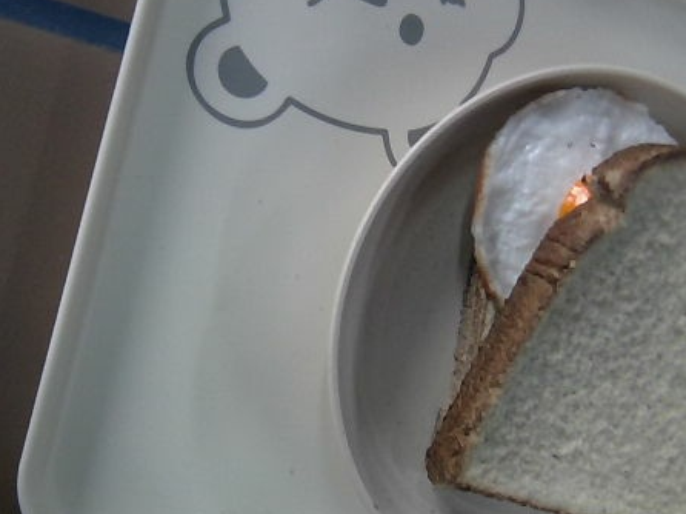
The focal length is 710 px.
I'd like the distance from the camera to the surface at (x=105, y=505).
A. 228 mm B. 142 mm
A. 228 mm

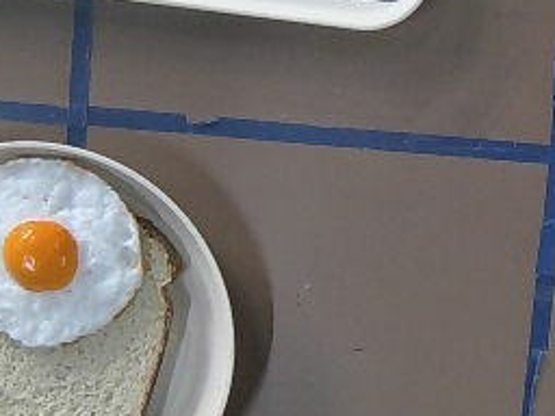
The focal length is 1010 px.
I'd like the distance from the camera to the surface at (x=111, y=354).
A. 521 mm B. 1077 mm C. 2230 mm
A. 521 mm

